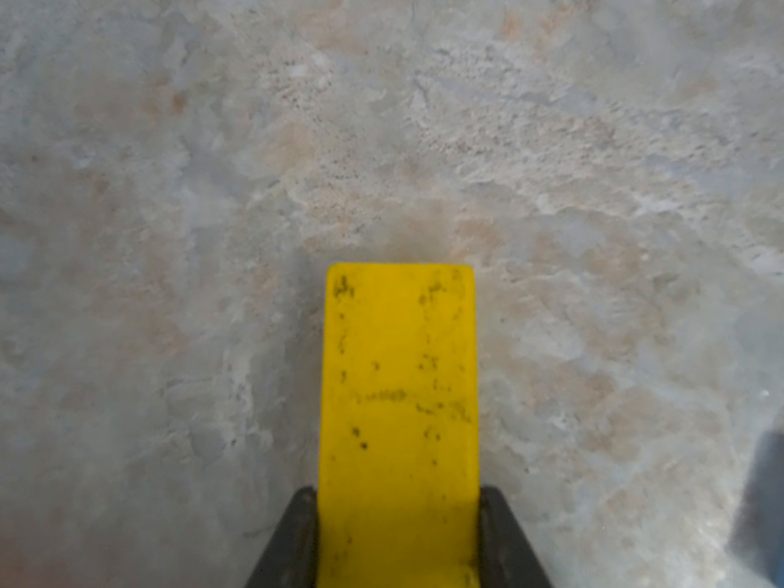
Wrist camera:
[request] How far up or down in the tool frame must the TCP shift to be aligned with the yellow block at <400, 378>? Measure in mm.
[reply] Shift 25 millimeters up.
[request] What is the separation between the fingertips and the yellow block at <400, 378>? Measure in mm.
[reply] Estimated at 26 millimeters.
